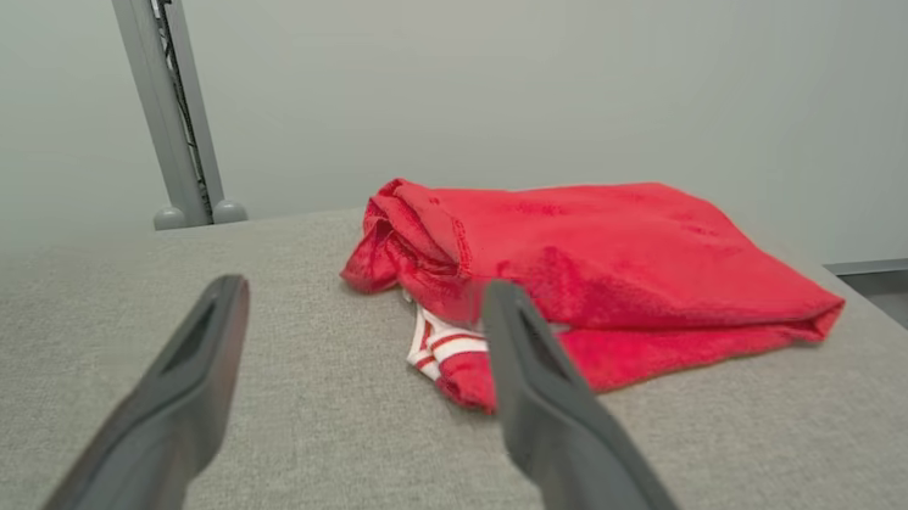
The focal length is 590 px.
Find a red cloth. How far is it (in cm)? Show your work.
Location: (642, 273)
Endpoints: (388, 185), (775, 348)
Size in the image = sqrt((775 - 388)^2 + (348 - 185)^2) = 420 px
Actual size ≈ 21.2 cm
Depth = focal length * actual size / size in the image = 590 * 21.2 / 420 = 29.8 cm
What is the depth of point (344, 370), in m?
0.27
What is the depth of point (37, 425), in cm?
25.5
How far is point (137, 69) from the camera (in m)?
0.62
